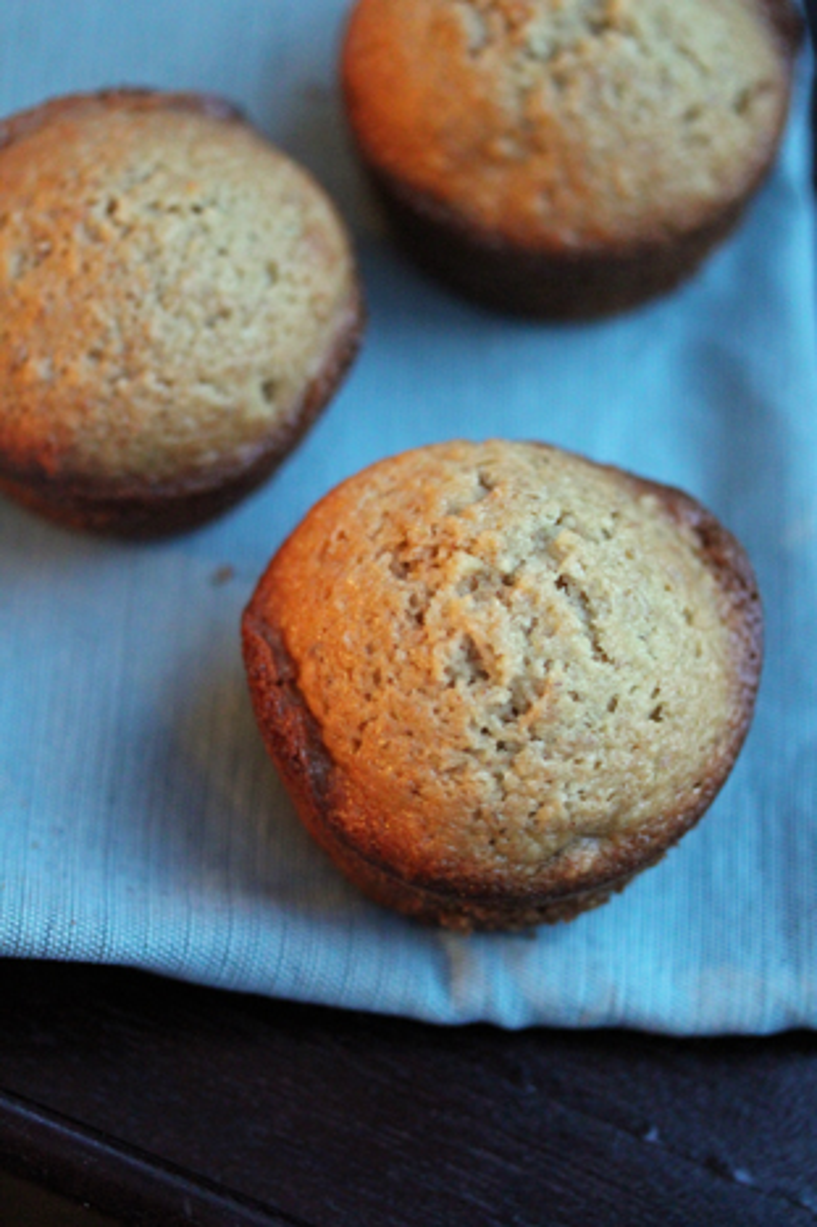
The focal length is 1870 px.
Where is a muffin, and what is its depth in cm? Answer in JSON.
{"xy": [503, 679], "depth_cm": 24.9}
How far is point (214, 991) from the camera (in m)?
0.282
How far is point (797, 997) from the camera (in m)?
0.282
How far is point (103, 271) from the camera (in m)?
0.276
